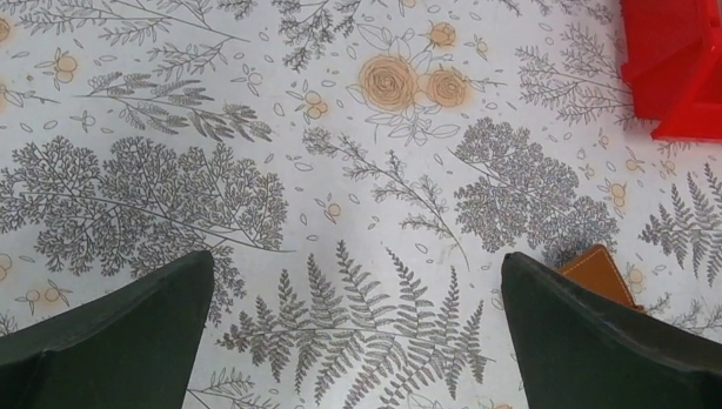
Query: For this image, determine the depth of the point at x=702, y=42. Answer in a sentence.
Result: I'd estimate 30.0 centimetres.
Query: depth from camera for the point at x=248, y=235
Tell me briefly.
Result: Maybe 29.1 centimetres.
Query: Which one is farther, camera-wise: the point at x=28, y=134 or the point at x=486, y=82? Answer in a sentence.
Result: The point at x=486, y=82 is the more distant one.
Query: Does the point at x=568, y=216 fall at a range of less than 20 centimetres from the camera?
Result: No
